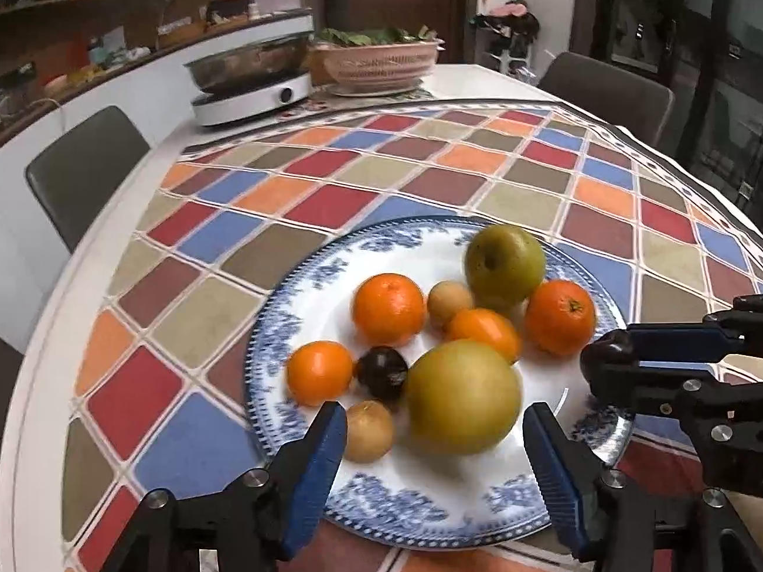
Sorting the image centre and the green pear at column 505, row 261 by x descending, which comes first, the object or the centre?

the object

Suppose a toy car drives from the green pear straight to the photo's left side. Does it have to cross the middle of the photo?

yes

